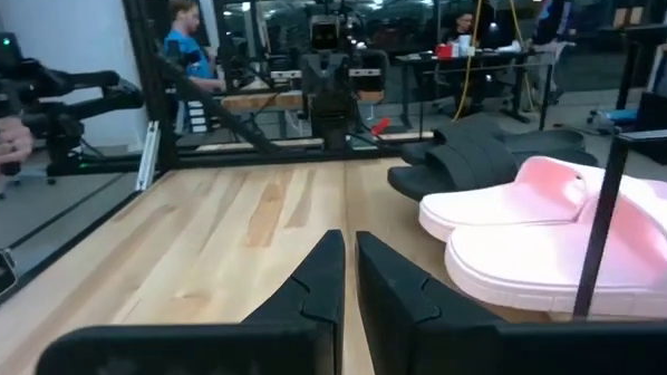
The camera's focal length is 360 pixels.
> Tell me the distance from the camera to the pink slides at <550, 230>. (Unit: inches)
Around 13.7 inches.
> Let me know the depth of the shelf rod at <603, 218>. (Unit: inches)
It's 8.6 inches away.
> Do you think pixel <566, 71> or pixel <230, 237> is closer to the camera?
It's pixel <230, 237>.
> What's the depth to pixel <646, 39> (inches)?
It's 128.5 inches away.
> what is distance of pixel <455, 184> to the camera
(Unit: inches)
I'd estimate 17.0 inches.
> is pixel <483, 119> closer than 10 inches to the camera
no
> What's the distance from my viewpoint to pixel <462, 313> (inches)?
Depth: 2.5 inches.
